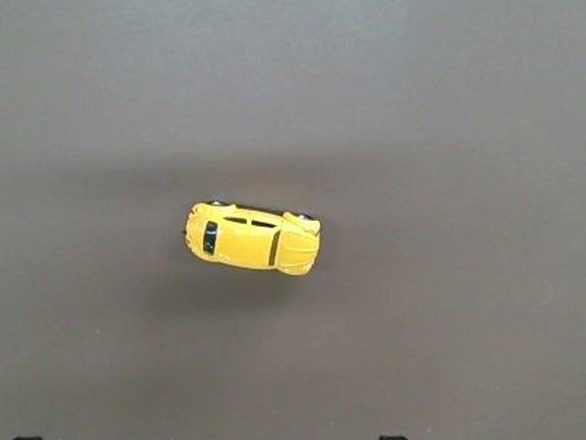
Checking: how far is the point at column 249, row 50 from my camera right now in metres? Leave out the unit.
0.425

Checking: how far is the point at column 579, row 373 from my camera right now in metres? Leave out the unit.
0.521

Checking: how far is the point at column 469, row 84 from my camera right now in metres? Leave out the unit.
0.447

Checking: how far is the point at column 168, row 284 from my camera right now in metres? Leave out the unit.
0.466

Checking: how far is the point at column 56, row 158 from my camera right now in metres? Leave out the unit.
0.432

Checking: how far is the point at column 480, row 143 from my camera right now in metres? Leave out the unit.
0.459

How far does the camera sit from the point at column 282, row 322 in metres? Leave out the unit.
0.484

